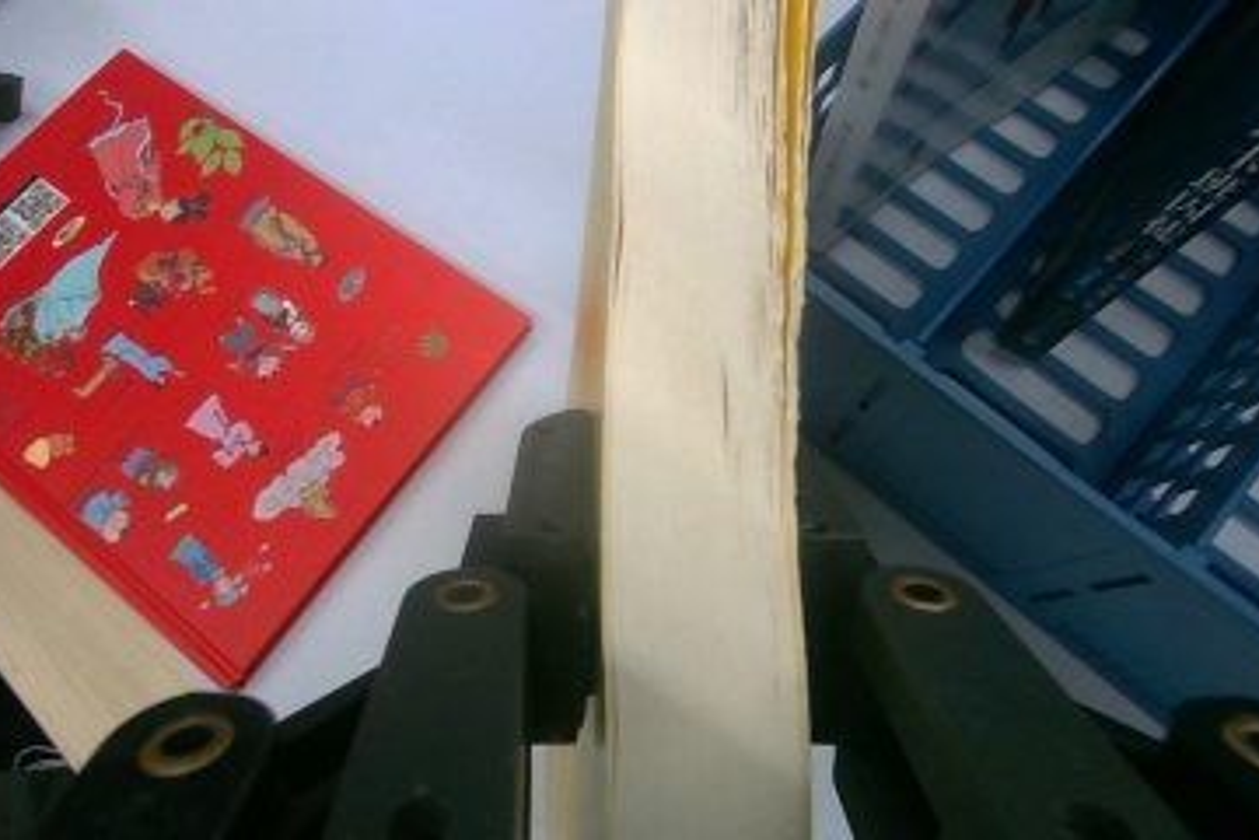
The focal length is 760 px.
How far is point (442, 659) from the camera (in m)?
0.06
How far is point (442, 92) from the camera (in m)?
0.35
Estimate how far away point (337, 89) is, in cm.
35.2
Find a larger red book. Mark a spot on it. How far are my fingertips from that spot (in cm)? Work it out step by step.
Where the fingertips would meet: pixel (643, 464), depth ≈ 11.2 cm
Larger red book: pixel (173, 337), depth ≈ 30.5 cm
Ahead = object depth − fingertip depth = 30.5 − 11.2 = 19.3 cm
Right of the fingertips ≈ -17.4 cm
Down from the fingertips ≈ -4.0 cm
Distance = √(ahead² + right² + down²) = √(19.3² + (-17.4)² + (-4.0)²) = 26.3 cm
